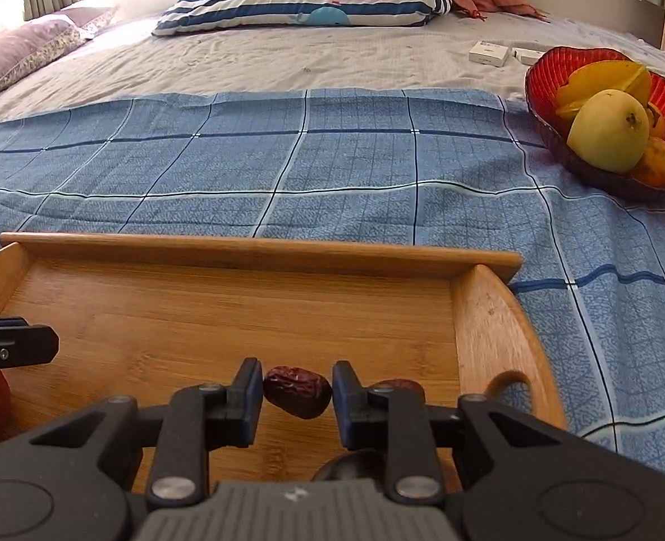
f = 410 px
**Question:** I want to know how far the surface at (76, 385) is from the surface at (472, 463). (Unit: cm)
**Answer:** Around 20.1 centimetres, point to point.

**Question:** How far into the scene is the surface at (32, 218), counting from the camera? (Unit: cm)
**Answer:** Roughly 29.8 centimetres.

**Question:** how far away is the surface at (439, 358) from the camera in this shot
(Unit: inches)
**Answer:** Approximately 7.9 inches.

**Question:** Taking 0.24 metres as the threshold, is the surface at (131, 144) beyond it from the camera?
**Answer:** yes

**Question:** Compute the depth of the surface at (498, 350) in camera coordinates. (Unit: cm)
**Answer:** Looks like 18.4 centimetres.

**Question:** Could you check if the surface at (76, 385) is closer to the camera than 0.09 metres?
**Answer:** no

